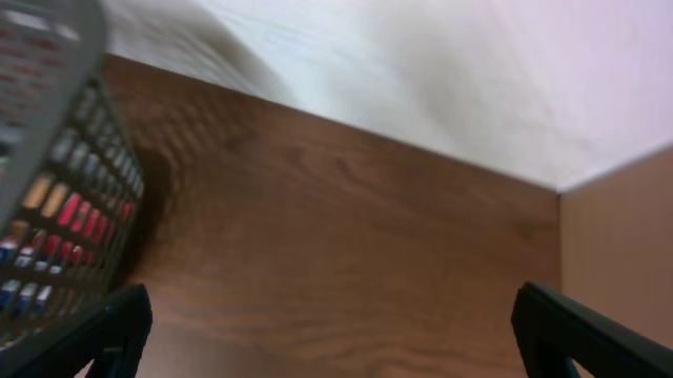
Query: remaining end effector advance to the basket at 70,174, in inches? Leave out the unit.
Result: 6.4
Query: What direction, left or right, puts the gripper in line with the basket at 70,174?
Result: left
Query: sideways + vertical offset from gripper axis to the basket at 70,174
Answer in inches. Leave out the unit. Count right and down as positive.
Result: (-7.9, 1.0)
